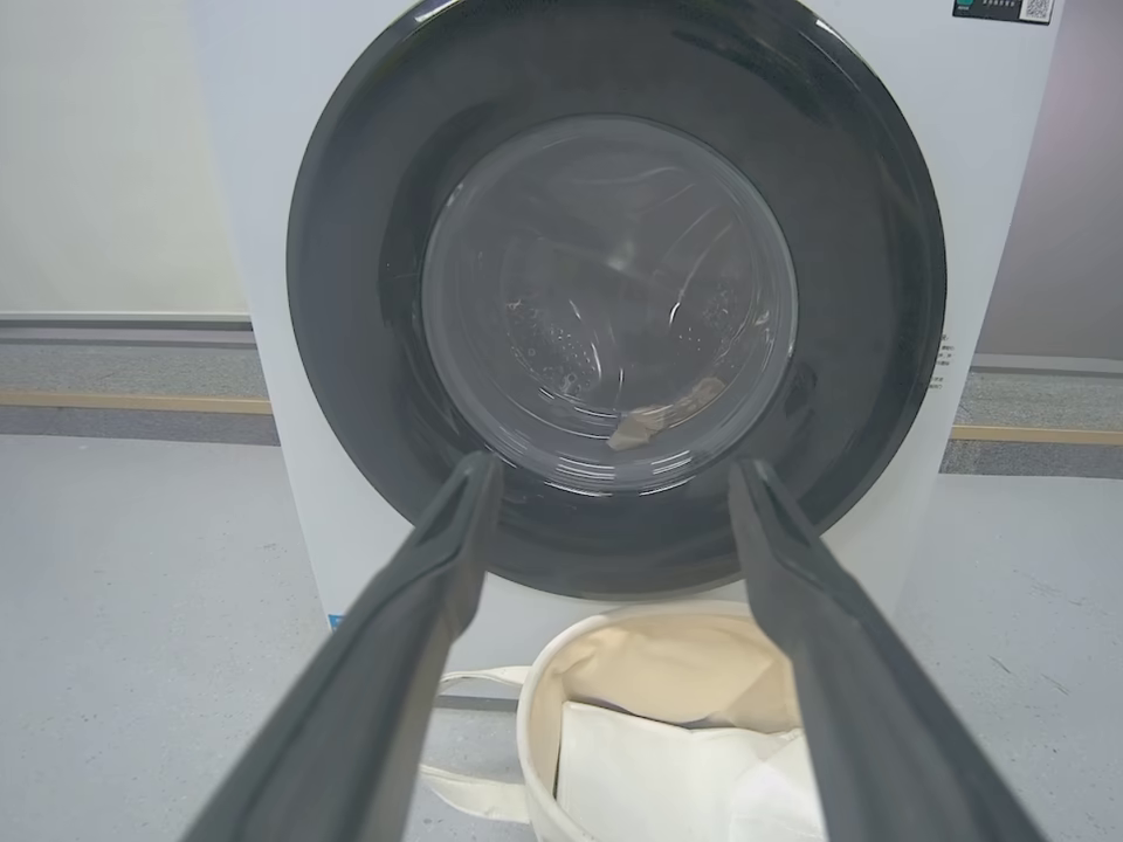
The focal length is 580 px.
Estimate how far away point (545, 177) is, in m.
0.435
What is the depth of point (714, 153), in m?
0.404
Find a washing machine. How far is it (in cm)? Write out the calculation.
Pixel: (622, 218)
Opposite edges: (255, 334), (977, 334)
Span in the image = 977 - 255 = 722 px
Real span ≈ 58.3 cm
Distance from the camera = focal length * real span / span in the image = 580 * 58.3 / 722 = 46.8 cm
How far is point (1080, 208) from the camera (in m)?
1.236
